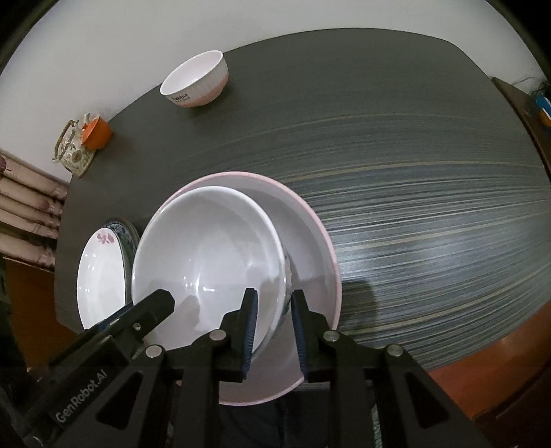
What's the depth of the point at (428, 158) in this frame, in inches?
That's 6.7 in.
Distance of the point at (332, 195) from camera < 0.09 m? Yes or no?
No.
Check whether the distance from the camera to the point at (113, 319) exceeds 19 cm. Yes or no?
No.
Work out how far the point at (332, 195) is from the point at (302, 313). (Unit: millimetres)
Estimated: 131 mm.
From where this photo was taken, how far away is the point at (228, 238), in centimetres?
Somewhere near 14.3 cm.
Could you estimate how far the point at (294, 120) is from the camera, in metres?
I'd say 0.223 m.
